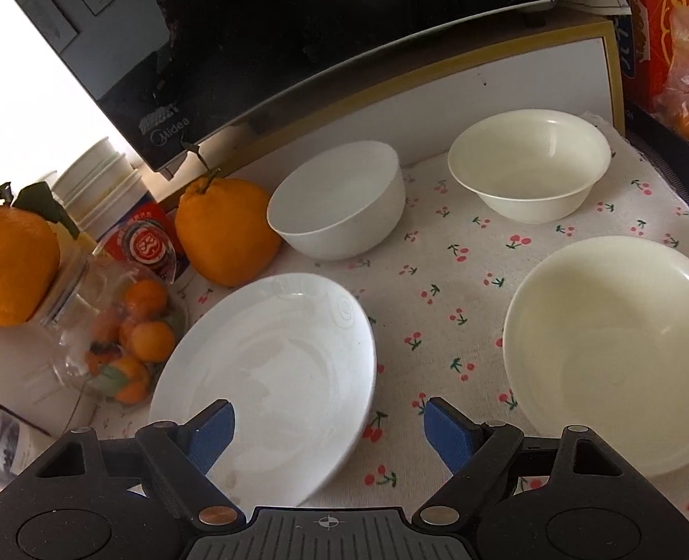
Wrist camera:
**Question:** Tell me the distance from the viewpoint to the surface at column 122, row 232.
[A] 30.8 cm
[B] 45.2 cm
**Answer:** A

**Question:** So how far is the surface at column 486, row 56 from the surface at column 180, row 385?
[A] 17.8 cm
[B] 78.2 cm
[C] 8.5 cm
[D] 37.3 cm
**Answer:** D

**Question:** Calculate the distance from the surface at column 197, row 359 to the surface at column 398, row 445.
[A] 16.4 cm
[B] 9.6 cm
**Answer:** A

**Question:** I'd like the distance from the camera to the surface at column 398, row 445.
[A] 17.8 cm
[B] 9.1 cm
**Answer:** A

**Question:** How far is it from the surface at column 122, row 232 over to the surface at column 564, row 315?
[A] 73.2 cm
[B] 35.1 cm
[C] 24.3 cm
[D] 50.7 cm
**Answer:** B

